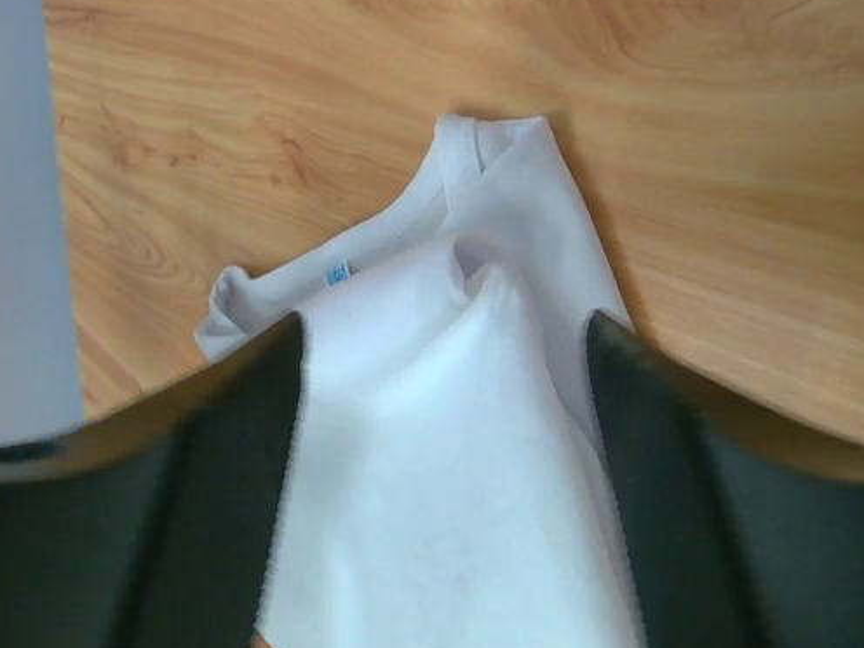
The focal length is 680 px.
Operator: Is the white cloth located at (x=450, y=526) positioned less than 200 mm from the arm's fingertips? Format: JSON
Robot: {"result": true}
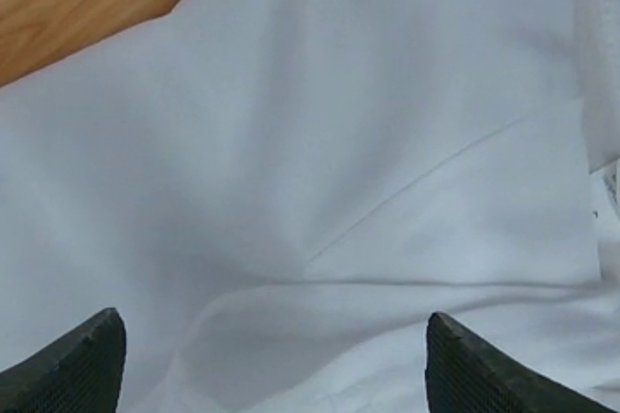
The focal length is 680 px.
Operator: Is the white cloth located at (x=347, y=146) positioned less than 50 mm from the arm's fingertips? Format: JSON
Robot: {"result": false}
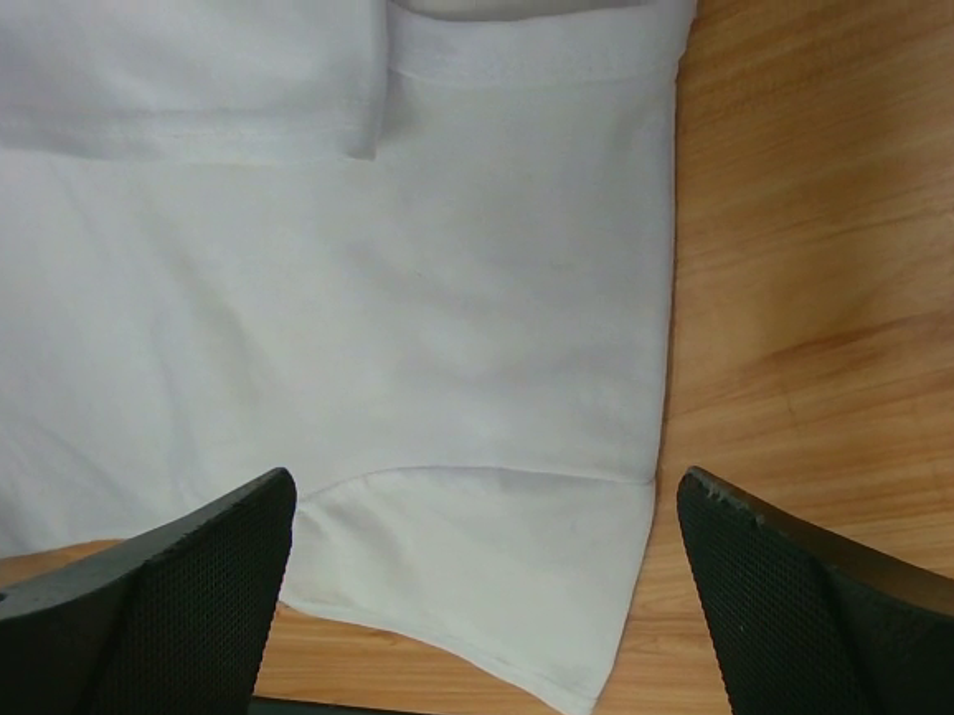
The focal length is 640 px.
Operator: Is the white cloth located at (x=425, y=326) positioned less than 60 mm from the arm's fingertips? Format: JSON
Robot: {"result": false}
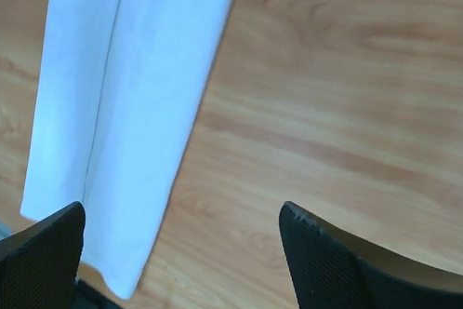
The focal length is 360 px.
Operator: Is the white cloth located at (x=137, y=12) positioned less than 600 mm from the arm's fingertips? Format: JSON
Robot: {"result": true}
